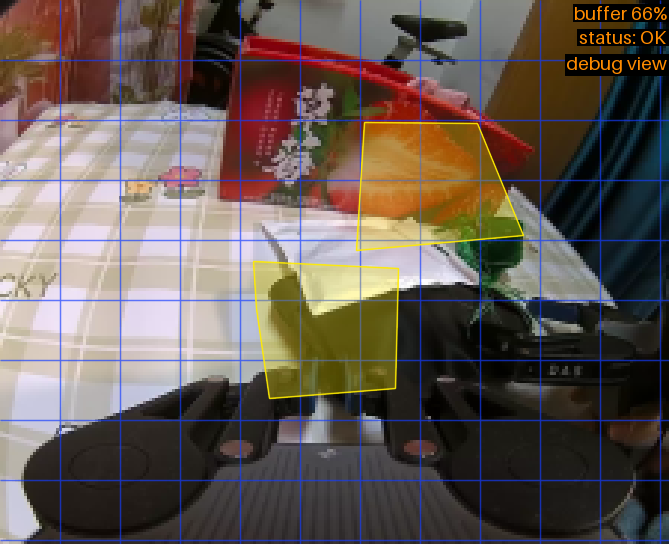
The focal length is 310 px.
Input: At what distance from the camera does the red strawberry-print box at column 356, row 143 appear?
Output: About 0.233 m
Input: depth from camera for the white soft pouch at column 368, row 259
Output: About 0.211 m
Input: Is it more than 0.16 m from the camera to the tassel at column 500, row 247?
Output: Yes
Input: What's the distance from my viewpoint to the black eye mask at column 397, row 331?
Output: About 0.176 m
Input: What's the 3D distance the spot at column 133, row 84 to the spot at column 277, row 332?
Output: About 0.757 m
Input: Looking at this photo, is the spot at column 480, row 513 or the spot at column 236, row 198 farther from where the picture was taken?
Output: The spot at column 236, row 198
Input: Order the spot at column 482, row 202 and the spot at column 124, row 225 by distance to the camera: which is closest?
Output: The spot at column 124, row 225
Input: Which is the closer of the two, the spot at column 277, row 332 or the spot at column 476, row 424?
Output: The spot at column 476, row 424
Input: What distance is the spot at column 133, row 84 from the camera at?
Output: About 0.527 m
